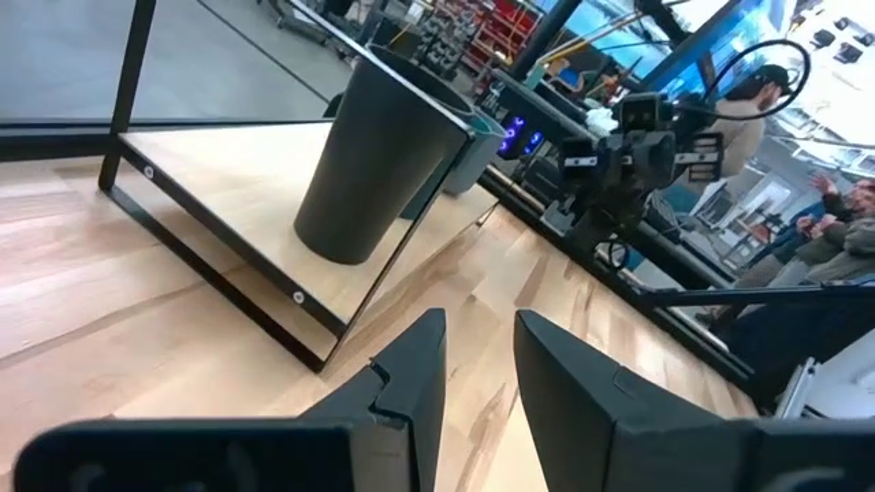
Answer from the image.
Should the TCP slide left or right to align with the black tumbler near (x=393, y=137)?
left
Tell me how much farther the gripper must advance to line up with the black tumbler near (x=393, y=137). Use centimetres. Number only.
17.0
